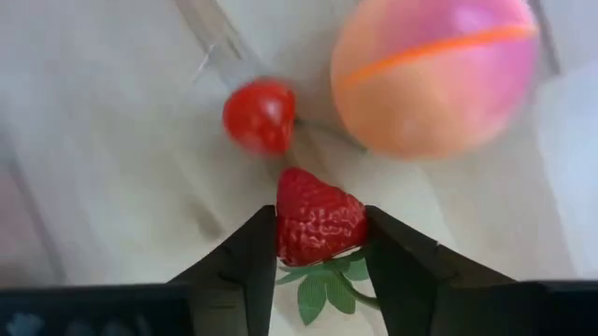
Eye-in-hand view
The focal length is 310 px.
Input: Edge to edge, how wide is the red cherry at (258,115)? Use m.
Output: about 0.024 m
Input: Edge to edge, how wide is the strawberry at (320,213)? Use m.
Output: about 0.029 m
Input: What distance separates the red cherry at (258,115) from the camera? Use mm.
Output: about 102 mm
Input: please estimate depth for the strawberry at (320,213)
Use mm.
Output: about 98 mm
